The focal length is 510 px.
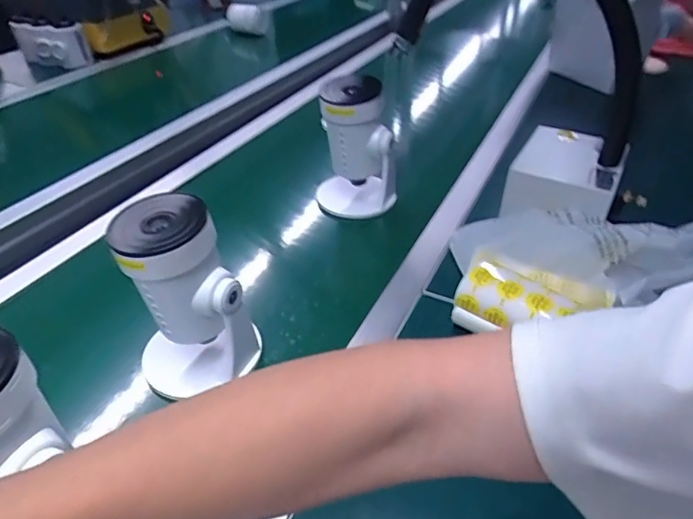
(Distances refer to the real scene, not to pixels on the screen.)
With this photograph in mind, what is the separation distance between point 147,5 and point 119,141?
380mm

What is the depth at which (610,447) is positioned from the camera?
0.197 metres

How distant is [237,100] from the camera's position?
1.259m

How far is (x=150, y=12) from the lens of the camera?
48.23 inches

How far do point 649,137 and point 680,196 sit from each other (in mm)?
283

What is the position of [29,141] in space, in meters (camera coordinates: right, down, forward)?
(-0.760, -0.283, 1.224)

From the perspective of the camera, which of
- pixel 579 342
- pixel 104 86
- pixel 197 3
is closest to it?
pixel 579 342

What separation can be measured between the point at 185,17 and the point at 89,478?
5.779 feet

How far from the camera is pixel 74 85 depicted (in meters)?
1.234

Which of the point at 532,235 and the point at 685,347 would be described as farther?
the point at 532,235

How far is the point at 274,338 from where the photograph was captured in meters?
0.567

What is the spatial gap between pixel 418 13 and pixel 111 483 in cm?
71.7

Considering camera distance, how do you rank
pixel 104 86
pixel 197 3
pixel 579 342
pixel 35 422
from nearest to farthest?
pixel 579 342 < pixel 35 422 < pixel 104 86 < pixel 197 3

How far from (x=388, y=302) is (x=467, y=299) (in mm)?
322

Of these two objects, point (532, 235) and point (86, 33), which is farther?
point (86, 33)

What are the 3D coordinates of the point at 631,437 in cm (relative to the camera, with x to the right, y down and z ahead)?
(10.8, 6.7, 19.3)

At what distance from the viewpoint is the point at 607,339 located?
0.698 ft

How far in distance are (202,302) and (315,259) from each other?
11.74 inches

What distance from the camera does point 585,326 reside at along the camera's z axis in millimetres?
224

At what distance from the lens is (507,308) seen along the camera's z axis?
521 mm

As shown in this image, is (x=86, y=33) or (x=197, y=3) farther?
(x=197, y=3)

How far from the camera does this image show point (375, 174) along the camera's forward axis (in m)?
0.758

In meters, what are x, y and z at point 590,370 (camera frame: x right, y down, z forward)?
(0.097, 0.044, 0.204)
